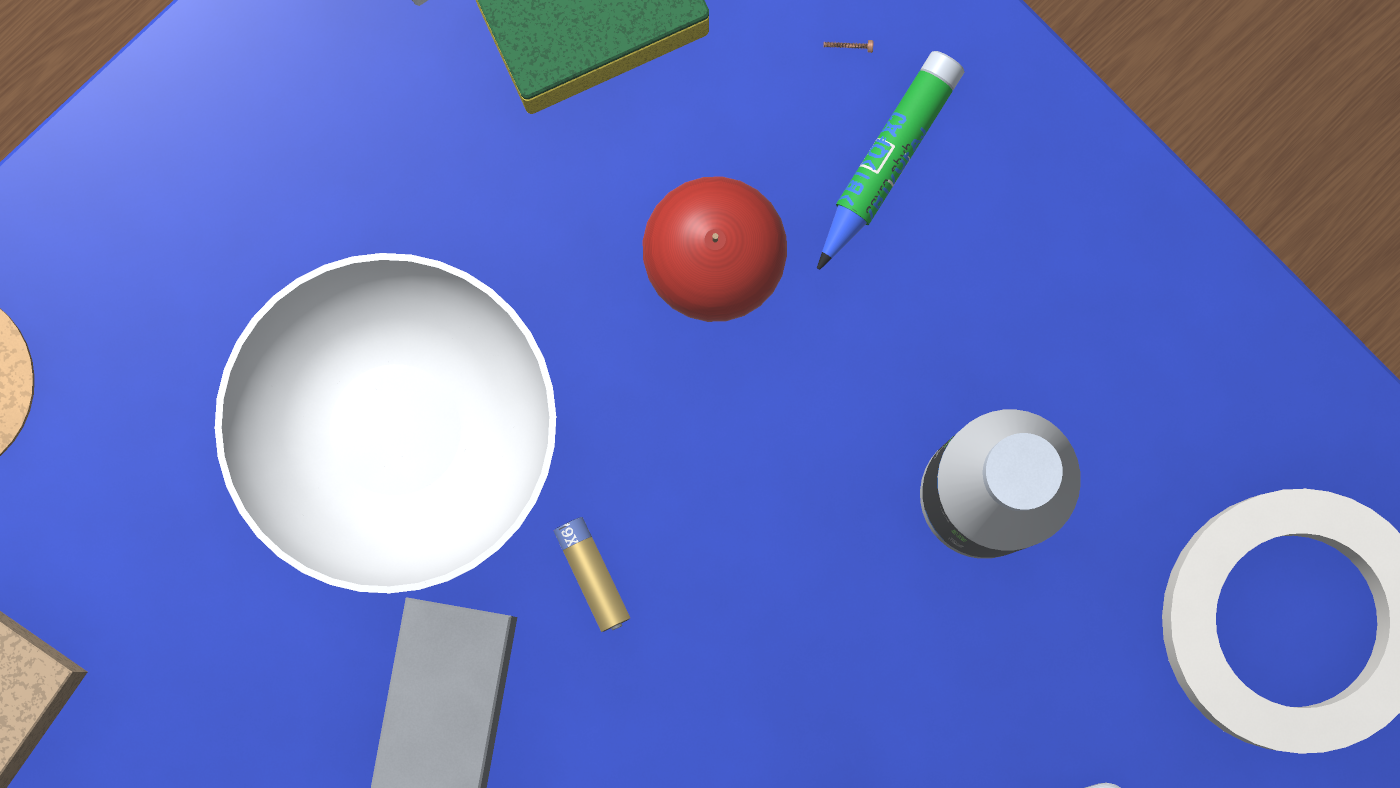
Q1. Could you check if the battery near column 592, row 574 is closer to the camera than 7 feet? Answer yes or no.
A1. Yes

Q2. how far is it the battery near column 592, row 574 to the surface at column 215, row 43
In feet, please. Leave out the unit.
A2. 1.0

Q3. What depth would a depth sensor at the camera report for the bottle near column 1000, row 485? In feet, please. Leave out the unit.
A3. 3.7

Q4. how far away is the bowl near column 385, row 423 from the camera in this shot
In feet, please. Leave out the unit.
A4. 4.2

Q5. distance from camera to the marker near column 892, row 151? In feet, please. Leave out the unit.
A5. 4.2

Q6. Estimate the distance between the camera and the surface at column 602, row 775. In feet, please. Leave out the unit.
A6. 4.2

